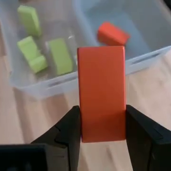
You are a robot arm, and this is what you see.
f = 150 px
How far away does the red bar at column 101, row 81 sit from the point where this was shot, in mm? 95
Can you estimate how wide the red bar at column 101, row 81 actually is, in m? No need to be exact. 0.03
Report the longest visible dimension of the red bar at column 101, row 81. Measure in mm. 59
